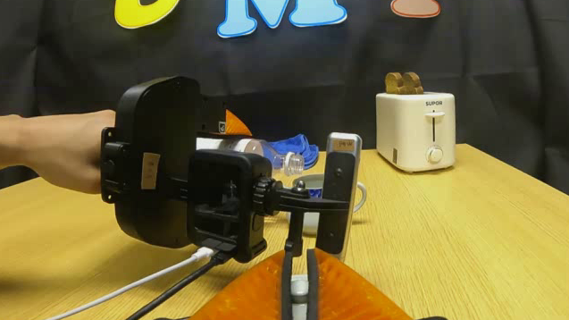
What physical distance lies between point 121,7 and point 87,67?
0.26 metres

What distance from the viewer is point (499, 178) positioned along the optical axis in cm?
42.1

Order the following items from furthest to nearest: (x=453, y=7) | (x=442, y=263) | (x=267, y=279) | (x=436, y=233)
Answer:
(x=453, y=7), (x=436, y=233), (x=442, y=263), (x=267, y=279)

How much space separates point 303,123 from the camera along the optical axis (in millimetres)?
760

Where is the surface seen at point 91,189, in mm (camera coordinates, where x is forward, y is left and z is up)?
(179, 144, -29)

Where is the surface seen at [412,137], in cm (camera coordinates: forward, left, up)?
(50.0, -24.1, 4.4)

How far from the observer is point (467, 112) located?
2.239 ft

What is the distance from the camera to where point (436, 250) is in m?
0.26

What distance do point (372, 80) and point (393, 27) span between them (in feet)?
0.59

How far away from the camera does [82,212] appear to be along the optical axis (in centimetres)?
40.9

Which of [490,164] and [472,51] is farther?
[472,51]

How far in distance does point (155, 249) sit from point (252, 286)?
261 millimetres

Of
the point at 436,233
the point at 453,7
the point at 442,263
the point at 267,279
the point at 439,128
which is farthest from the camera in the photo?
the point at 453,7

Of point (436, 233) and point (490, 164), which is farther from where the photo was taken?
point (490, 164)

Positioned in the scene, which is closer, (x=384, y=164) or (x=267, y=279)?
(x=267, y=279)

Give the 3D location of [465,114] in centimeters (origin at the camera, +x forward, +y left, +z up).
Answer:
(68.5, -51.4, 13.2)

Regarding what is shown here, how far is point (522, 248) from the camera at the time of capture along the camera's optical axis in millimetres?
217

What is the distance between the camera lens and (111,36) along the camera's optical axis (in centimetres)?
73.0

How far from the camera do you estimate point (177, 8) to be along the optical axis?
699mm

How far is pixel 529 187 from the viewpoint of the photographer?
0.35 meters

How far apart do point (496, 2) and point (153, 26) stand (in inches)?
41.85

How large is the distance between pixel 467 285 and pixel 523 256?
0.279 ft

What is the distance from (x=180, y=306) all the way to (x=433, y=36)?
2.779 ft
